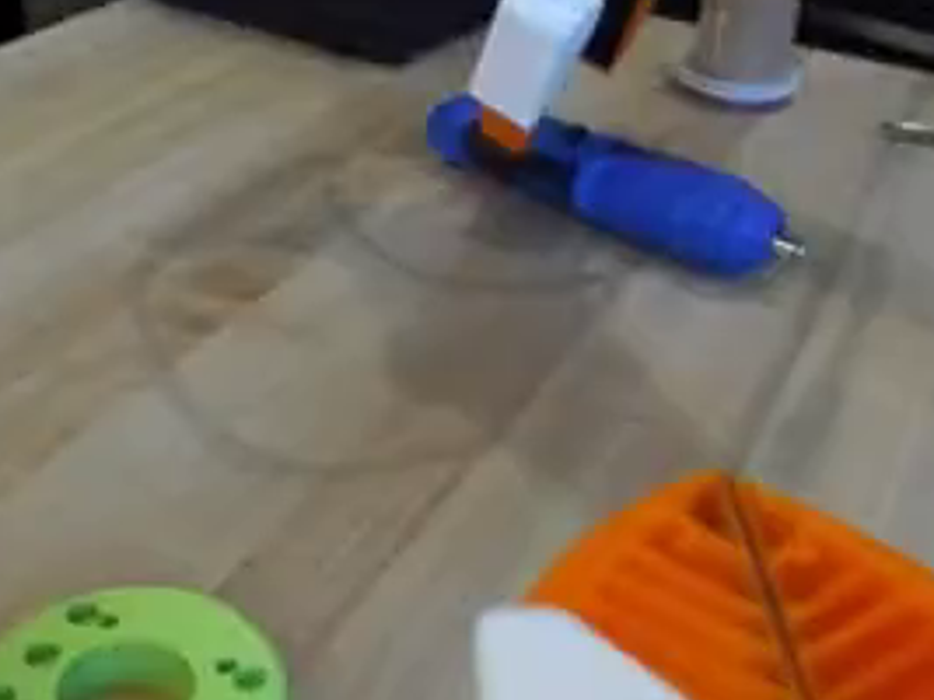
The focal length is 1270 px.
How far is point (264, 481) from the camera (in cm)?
46.9
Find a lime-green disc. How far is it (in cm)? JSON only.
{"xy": [127, 663], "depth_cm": 37.5}
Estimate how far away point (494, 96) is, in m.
0.586
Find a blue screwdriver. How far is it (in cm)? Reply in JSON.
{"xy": [673, 208], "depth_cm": 60.4}
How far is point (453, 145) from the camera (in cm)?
68.8
